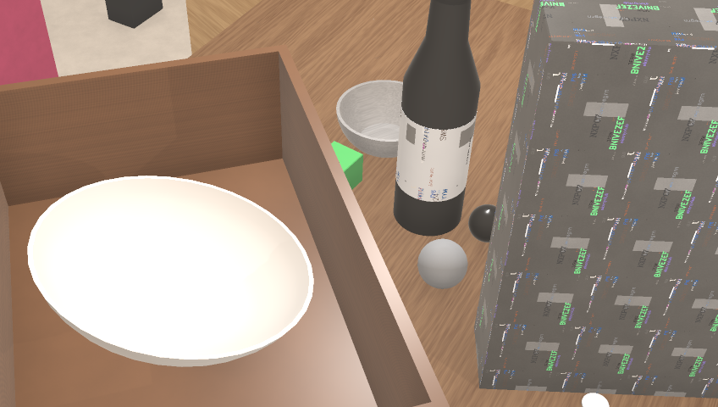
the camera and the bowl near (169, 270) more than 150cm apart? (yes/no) no
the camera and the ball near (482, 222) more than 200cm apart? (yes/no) no
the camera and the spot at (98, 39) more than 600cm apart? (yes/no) no
